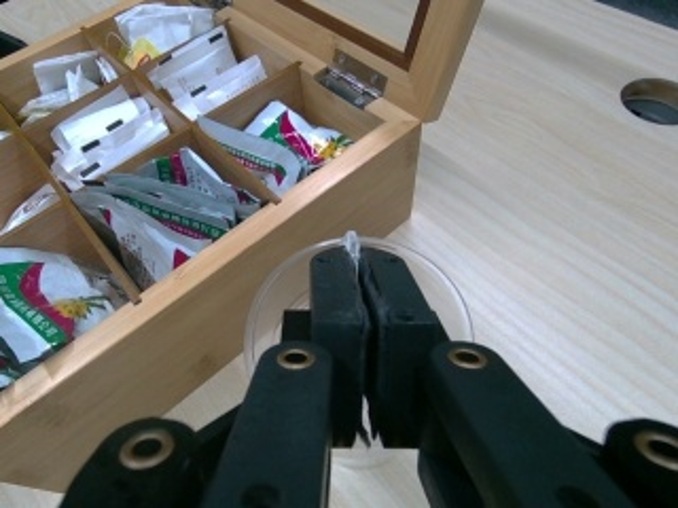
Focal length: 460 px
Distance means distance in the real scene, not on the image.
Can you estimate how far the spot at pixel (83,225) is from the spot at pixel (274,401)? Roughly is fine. Approximately 17 cm.
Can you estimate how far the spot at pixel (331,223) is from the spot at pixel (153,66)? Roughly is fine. Approximately 15 cm.
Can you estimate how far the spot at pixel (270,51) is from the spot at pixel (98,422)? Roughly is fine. Approximately 21 cm.
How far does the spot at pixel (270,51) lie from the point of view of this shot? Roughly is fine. Approximately 26 cm.
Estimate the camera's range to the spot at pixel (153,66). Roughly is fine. Approximately 26 cm.
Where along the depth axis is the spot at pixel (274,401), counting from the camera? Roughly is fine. Approximately 6 cm.
